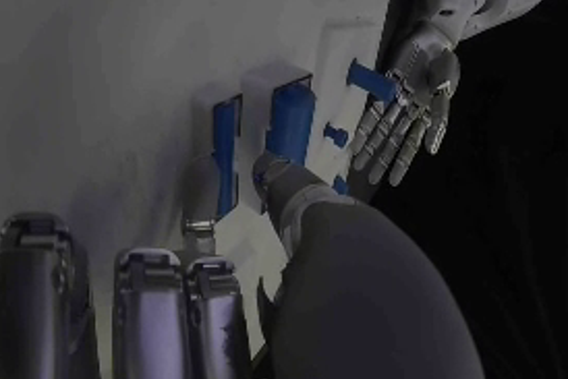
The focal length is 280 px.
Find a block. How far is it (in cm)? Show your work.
Position in the image: (285, 119)
Opposite edges: (271, 115), (312, 122)
Apparent size = √((312 - 271)² + (122 - 115)²) = 42 px
True size ≈ 2.2 cm
Distance = focal length · true size / apparent size = 280 · 2.2 / 42 = 14.7 cm
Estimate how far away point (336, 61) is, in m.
0.212
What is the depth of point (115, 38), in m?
0.081
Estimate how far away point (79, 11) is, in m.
0.068
